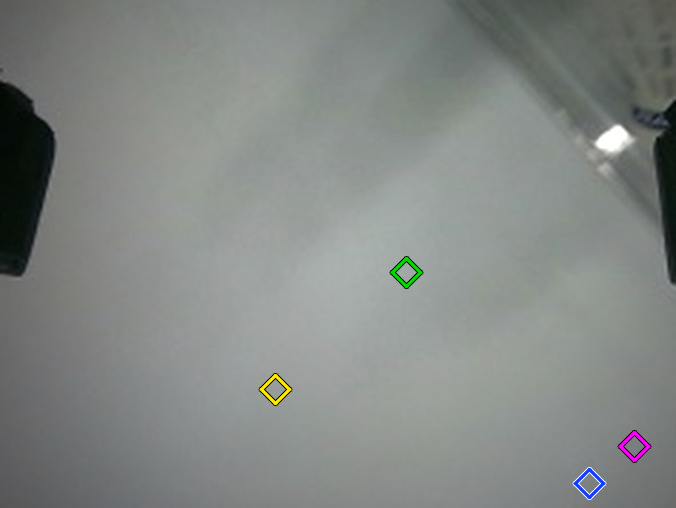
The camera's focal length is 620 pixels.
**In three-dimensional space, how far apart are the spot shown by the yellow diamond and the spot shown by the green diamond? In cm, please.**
~7.9 cm

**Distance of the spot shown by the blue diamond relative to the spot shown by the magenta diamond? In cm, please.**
~2.8 cm

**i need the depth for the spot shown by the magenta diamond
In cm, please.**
~25.3 cm

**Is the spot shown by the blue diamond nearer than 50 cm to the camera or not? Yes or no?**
yes

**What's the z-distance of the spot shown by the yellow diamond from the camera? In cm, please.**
~26.6 cm

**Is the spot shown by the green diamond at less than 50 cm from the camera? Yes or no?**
yes

